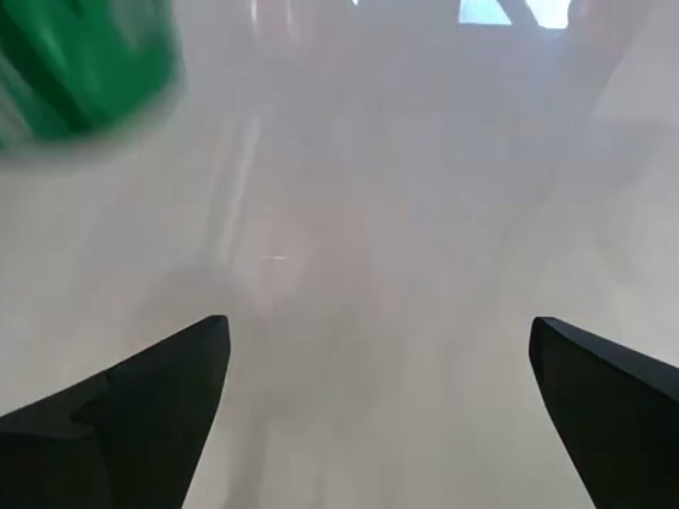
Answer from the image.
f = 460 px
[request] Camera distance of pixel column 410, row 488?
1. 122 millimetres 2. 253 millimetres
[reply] 1
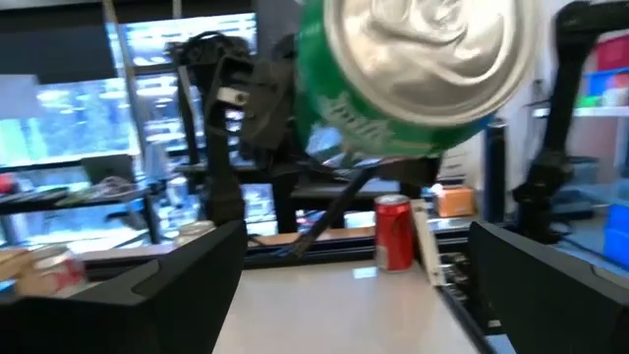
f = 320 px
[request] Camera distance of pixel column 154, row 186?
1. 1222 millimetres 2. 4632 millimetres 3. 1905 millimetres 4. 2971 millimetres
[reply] 4
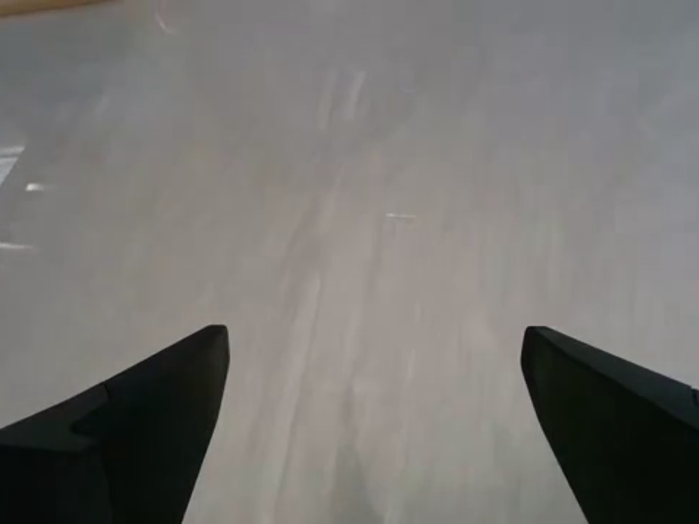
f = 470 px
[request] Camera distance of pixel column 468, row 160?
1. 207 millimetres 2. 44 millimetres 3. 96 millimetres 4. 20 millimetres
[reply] 1
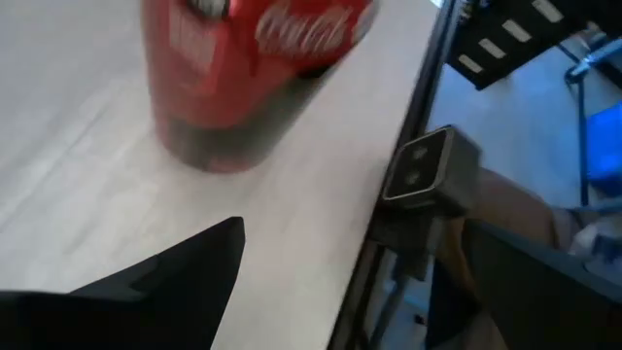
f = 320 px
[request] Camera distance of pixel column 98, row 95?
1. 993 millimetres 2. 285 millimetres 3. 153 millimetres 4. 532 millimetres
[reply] 3
